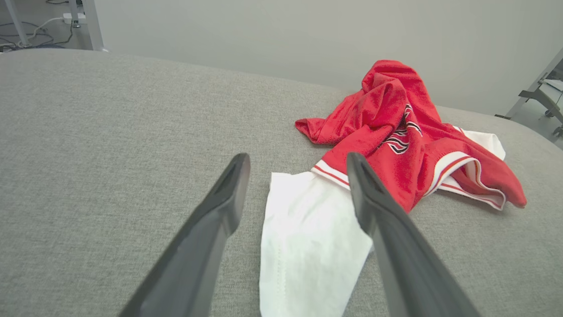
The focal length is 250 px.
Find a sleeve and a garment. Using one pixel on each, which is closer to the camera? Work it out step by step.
Sleeve: at (308, 243), depth ≈ 17.3 cm
Garment: at (394, 132), depth ≈ 28.7 cm
Compare the depths: 17.3 < 28.7
Answer: sleeve
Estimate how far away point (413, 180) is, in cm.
21.8
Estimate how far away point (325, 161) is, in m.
0.24
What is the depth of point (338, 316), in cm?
15.2
